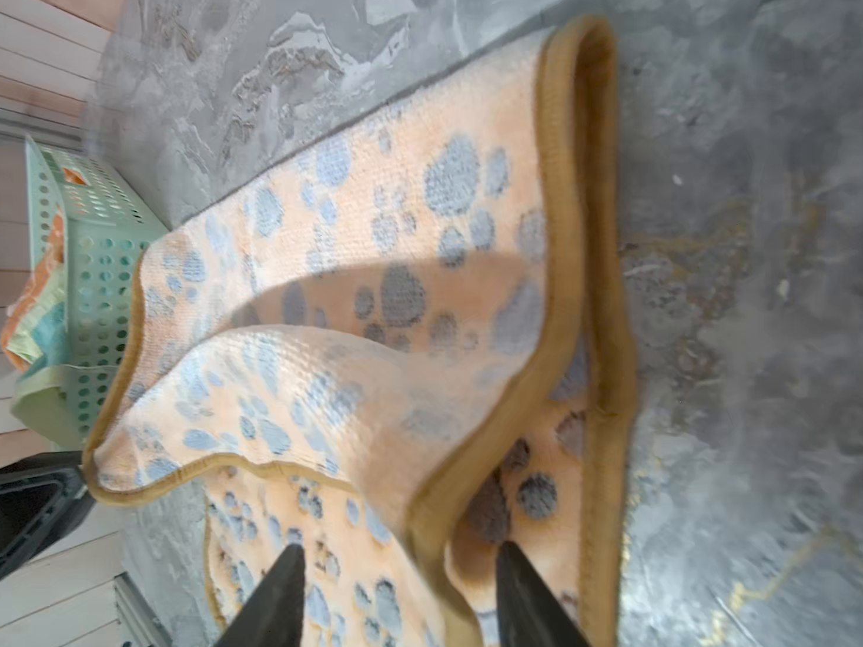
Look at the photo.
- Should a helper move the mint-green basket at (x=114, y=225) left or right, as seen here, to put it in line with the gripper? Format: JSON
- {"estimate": "right"}
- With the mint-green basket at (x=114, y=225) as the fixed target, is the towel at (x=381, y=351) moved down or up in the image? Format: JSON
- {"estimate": "up"}
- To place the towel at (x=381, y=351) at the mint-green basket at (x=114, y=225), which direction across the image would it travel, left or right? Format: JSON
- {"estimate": "left"}
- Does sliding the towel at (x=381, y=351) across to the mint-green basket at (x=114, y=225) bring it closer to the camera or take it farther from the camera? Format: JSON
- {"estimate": "farther"}
